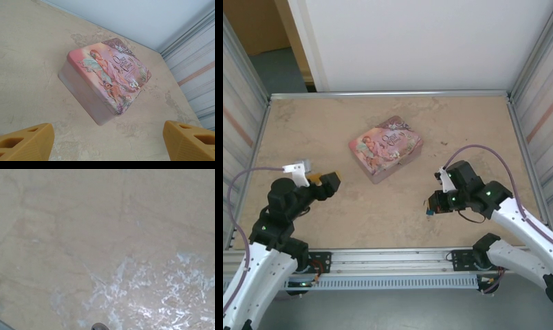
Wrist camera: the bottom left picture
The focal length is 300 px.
* **estimated depth of the point at column 157, row 181 (inches):** 8.5
* **the point at column 51, row 311 z distance from camera (inches):** 11.0
* **range to the point at column 96, row 298 (inches):** 9.8
* **far object the point at column 26, row 193 vs the point at column 83, row 173:** point at column 26, row 193
* **the point at column 23, row 213 range from camera (inches):** 11.6
* **the point at column 50, row 177 z distance from camera (inches):** 10.8
